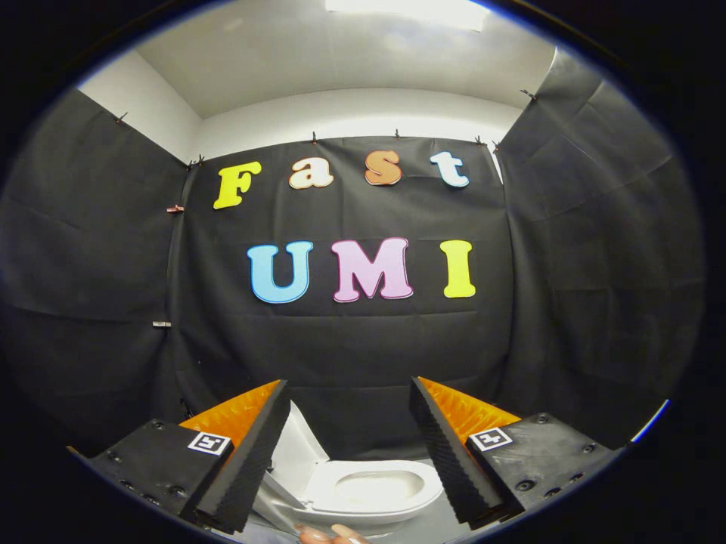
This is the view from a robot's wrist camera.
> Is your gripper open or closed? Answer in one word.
Open
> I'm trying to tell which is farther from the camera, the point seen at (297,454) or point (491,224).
point (491,224)
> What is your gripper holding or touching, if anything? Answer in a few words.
Nothing
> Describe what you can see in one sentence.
A fisheye view past two black and orange gripper fingers shows a white toilet, with a few fingertips at the bottom edge, in a space hung with black cloth, where colourful letters on the back wall spell "Fast UMI".
